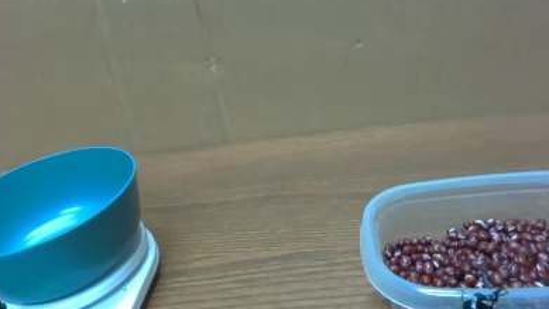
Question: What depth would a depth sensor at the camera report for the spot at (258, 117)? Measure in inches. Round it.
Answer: 25

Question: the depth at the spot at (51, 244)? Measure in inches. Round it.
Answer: 12

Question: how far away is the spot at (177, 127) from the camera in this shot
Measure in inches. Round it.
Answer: 26

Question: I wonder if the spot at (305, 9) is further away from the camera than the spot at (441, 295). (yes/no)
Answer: Yes

